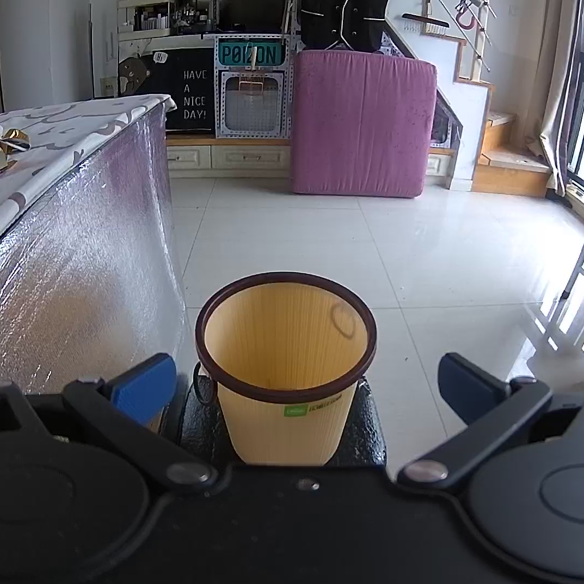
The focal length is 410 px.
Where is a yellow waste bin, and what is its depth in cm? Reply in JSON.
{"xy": [284, 343], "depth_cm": 68.5}
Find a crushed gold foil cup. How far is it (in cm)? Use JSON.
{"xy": [12, 142], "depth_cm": 40.4}
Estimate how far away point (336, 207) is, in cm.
208.2
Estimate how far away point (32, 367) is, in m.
0.280
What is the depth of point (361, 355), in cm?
55.3
